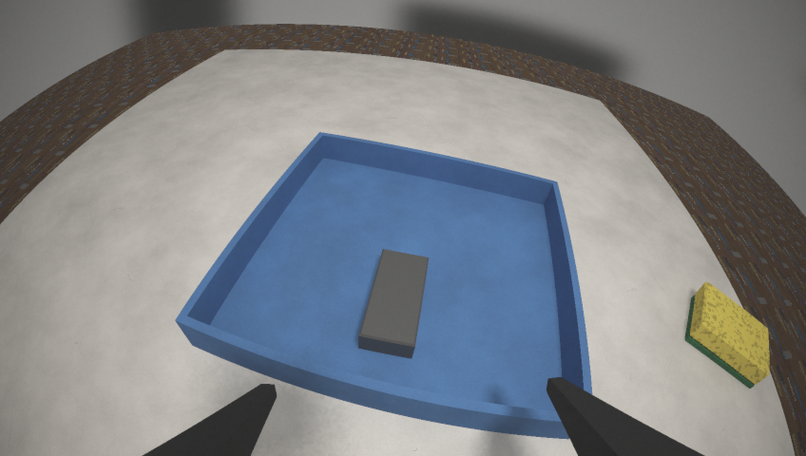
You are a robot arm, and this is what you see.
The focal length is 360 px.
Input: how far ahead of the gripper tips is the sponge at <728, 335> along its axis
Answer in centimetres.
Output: about 5.8 centimetres
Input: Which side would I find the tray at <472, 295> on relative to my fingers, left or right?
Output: right
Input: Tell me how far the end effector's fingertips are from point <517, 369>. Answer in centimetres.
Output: about 9.2 centimetres
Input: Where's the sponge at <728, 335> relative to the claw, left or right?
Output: right
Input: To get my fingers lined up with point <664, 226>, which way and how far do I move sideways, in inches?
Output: right 11.0 inches
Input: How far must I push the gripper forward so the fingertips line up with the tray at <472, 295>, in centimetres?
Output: about 10.3 centimetres
